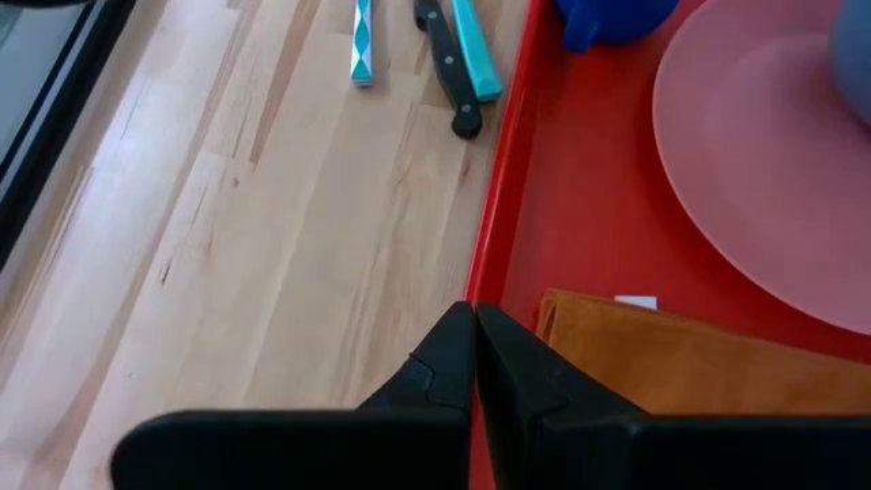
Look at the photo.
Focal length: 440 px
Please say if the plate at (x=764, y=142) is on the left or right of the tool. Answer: right
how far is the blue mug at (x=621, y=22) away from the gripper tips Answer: 0.268 m
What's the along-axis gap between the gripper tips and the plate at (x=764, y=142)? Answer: 0.191 m
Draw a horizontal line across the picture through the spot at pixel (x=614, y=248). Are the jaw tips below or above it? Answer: below
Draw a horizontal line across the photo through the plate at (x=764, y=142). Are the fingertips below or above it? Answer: below
